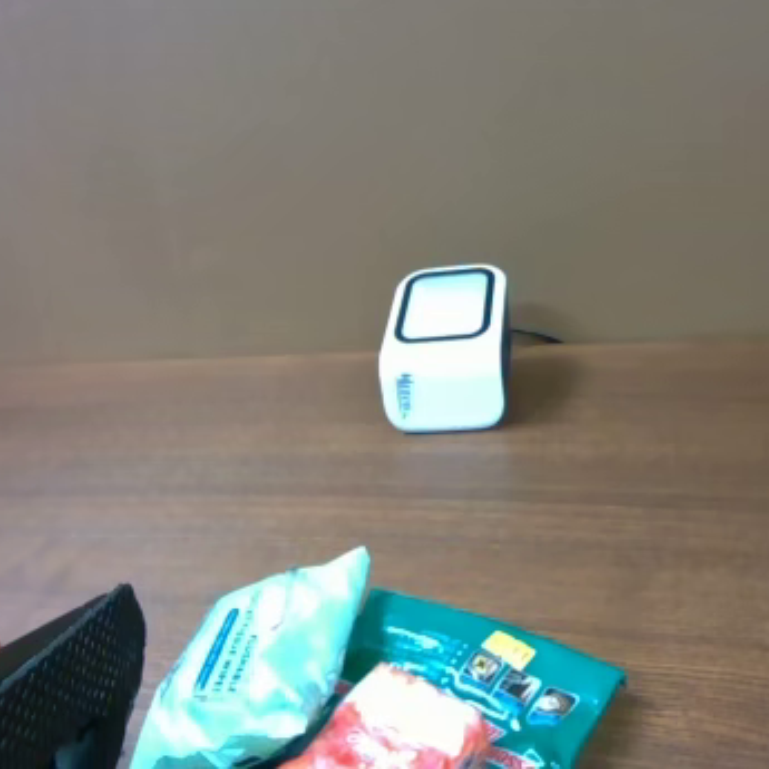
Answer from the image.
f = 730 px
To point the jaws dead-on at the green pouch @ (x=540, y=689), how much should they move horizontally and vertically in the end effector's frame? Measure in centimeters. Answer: Right 1.8 cm and down 16.9 cm.
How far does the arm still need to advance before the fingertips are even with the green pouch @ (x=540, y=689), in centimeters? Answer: 13.9 cm.
